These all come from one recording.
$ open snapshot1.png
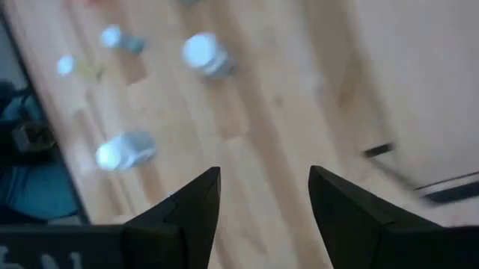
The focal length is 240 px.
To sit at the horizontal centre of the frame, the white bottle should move right.
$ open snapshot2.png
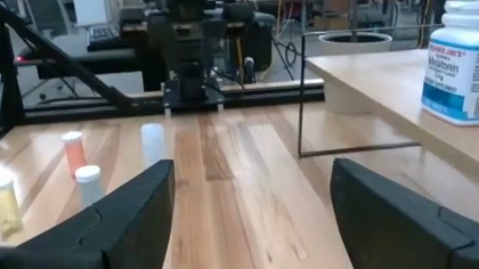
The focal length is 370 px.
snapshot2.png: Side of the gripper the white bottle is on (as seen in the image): right
